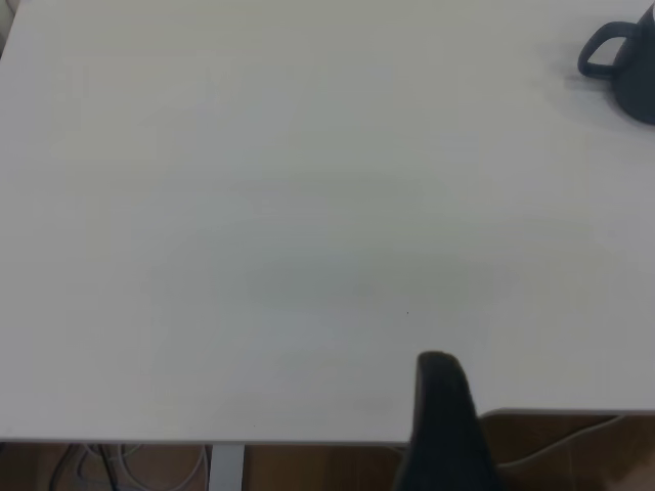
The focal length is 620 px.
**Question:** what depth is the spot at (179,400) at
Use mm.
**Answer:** Approx. 461 millimetres.

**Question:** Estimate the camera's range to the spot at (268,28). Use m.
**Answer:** Approx. 0.617 metres.

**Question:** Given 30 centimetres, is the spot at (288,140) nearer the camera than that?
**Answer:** Nope.

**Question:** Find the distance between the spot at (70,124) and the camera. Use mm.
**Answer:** Approx. 568 millimetres.

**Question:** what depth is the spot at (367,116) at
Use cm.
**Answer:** Approx. 57.1 centimetres.

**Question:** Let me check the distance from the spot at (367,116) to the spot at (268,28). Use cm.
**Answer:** Approx. 14.2 centimetres.

